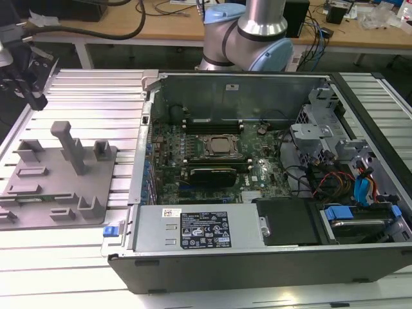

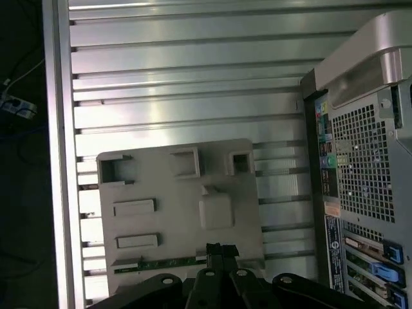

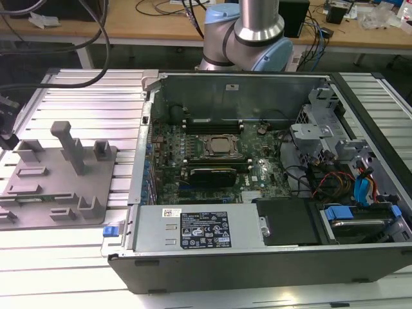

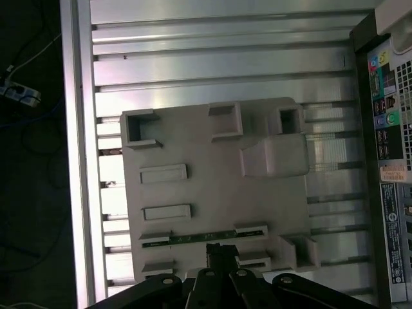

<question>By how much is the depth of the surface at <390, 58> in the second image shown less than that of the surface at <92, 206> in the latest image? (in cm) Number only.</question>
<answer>10.3</answer>
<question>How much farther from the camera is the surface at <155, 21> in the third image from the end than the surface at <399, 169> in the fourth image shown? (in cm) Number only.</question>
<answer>9.5</answer>
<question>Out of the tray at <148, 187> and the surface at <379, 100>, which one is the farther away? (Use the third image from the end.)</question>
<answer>tray at <148, 187></answer>
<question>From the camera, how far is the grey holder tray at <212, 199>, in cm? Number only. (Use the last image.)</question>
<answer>30.7</answer>
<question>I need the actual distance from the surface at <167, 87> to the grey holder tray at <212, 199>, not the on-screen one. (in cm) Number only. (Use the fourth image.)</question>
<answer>15.0</answer>
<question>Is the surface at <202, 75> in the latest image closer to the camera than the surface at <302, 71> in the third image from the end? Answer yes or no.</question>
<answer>yes</answer>
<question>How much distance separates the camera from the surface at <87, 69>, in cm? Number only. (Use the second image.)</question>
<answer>36.4</answer>
